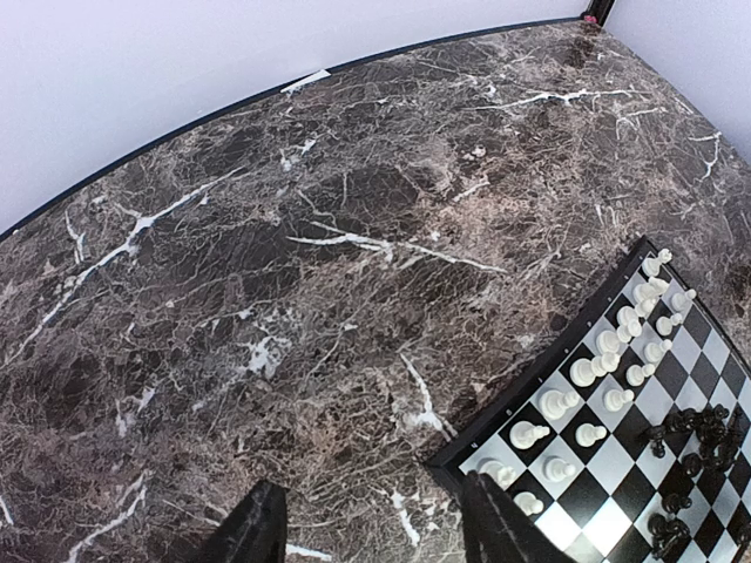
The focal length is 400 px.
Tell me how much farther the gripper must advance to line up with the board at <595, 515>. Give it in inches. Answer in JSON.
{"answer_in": 2.6}
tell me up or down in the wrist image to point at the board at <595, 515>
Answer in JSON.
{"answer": "down"}
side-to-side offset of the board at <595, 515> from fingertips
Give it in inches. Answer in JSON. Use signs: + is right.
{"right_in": 6.0}
